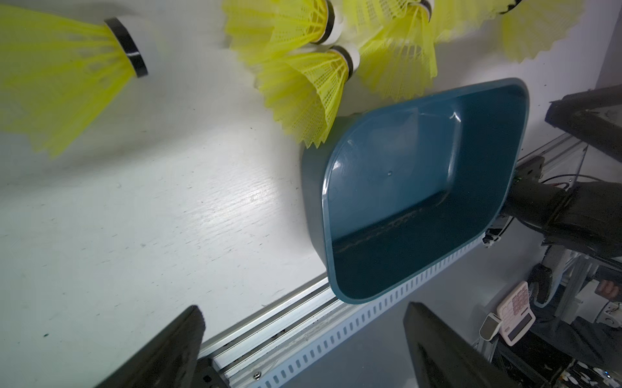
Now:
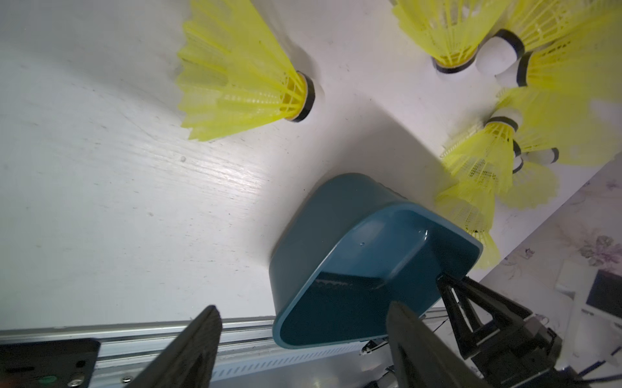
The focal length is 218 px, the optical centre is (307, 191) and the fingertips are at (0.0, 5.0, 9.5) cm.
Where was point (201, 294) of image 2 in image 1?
[251, 281]
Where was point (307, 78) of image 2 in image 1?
[110, 21]
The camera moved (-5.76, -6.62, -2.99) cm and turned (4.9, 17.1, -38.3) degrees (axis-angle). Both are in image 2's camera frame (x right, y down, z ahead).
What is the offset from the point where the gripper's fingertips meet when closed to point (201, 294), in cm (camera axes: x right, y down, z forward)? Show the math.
Match in image 1: (251, 281)
Lens distortion: small
Corrected for the turn = (251, 281) rotated by (-4.9, -17.1, 38.3) degrees = (111, 230)
Shift in x = 111 - 201 = -90 px
Pixels from centre = 111 - 307 = -196 px
Depth = (focal length * move right - pixels from centre * move ahead) / shift = (218 * (-5.76) - (-196) * (-2.99)) / (-90) = (-1255.68 - 586.04) / (-90) = -1841.72 / (-90) = 20.5 cm
Right of the camera ≈ -10.0 cm
Down from the camera ≈ 9.1 cm
From the fingertips = (right, down, depth) - fingertips = (-10.0, 9.1, 20.5) - (0.0, 5.0, 9.5) = (-10.0, 4.1, 11.0) cm
If I closed now, would that point be between the fingertips? no
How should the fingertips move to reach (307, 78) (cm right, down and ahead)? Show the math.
Match in image 1: (110, 21)
Lens distortion: small
Corrected for the turn = (110, 21) rotated by (-4.9, -17.1, 38.3) degrees = (180, -108)
Shift in y = -108 - 78 = -186 px
Pixels from centre = -108 - 191 = -299 px
Depth = (focal length * move down - pixels from centre * move ahead) / shift = (218 * (-6.62) - (-299) * (-2.99)) / (-186) = (-1443.16 - 894.01) / (-186) = -2337.17 / (-186) = 12.6 cm
Right of the camera ≈ 0.0 cm
Down from the camera ≈ -6.1 cm
From the fingertips = (right, down, depth) - fingertips = (0.0, -6.1, 12.6) - (0.0, 5.0, 9.5) = (0.0, -11.1, 3.1) cm
If I closed now, would that point be between the fingertips? no
